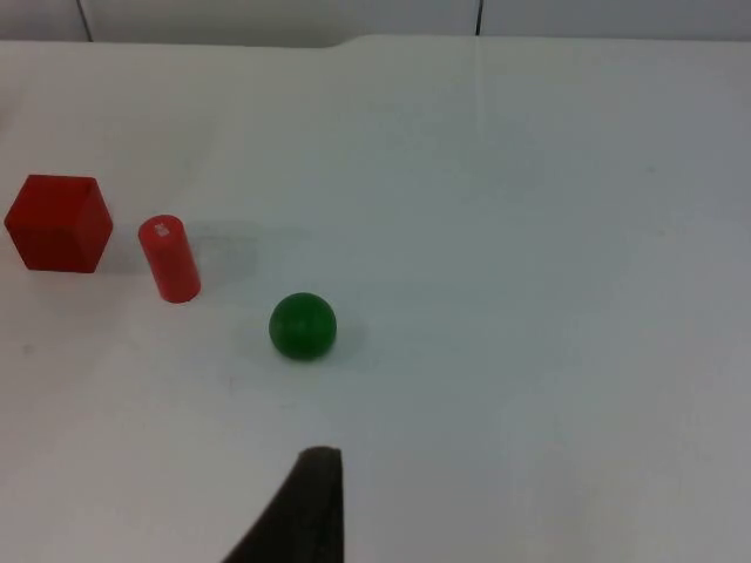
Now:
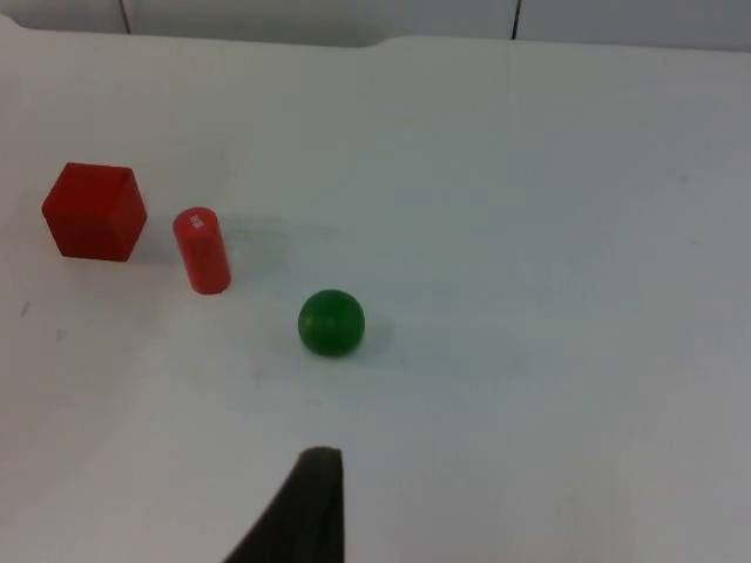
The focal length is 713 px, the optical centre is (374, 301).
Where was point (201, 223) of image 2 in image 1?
[166, 231]
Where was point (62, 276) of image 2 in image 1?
[28, 289]
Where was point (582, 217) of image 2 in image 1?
[550, 211]
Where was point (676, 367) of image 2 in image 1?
[647, 358]
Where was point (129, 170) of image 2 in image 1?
[93, 180]
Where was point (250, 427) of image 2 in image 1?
[223, 435]
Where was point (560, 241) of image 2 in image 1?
[529, 236]
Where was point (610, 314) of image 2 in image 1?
[581, 308]
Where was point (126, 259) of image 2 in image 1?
[92, 270]
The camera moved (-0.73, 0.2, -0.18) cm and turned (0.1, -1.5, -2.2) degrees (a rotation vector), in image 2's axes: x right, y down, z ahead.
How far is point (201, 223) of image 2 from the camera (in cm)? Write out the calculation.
In image 1: (166, 231)
Lens distortion: small
With the camera's turn undone = (166, 231) rotated by (-0.1, 1.5, 2.2) degrees = (189, 225)
Parallax in x = 189 - 201 = -12 px
Pixels from centre = 189 - 374 = -185 px
Depth = (focal length · move right - pixels from centre · move ahead) / parallax = (713 · (-0.73) - (-185) · (-0.18)) / (-12) = (-520.49 - 33.3) / (-12) = -553.79 / (-12) = 46.1 cm
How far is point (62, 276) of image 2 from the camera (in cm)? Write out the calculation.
In image 1: (28, 289)
Lens distortion: small
With the camera's turn undone = (28, 289) rotated by (-0.1, 1.5, 2.2) degrees = (51, 278)
Parallax in x = 51 - 62 = -11 px
Pixels from centre = 51 - 374 = -323 px
Depth = (focal length · move right - pixels from centre · move ahead) / parallax = (713 · (-0.73) - (-323) · (-0.18)) / (-11) = (-520.49 - 58.14) / (-11) = -578.63 / (-11) = 52.6 cm
